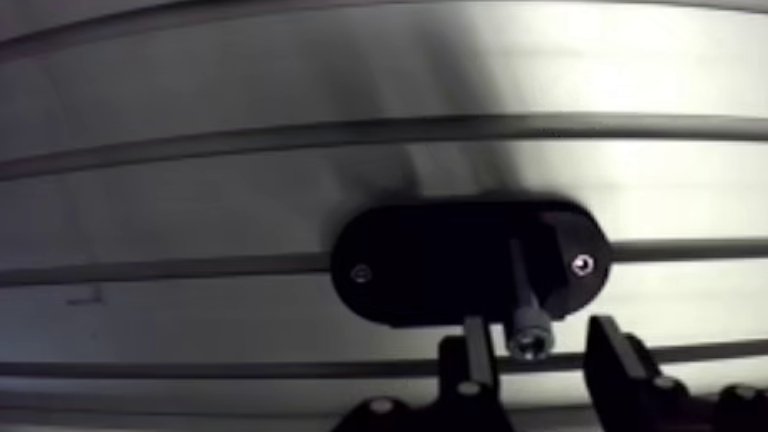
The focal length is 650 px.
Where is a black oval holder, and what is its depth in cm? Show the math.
Position in the image: (424, 268)
Edge pixels: (330, 260), (609, 264)
Size in pixels = √((609 − 330)² + (264 − 260)²) = 279 px
True size ≈ 10.3 cm
Distance = focal length × true size / size in pixels = 650 × 10.3 / 279 = 24.0 cm
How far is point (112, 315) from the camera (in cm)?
25.6
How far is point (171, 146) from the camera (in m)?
0.23
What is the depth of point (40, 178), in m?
0.23
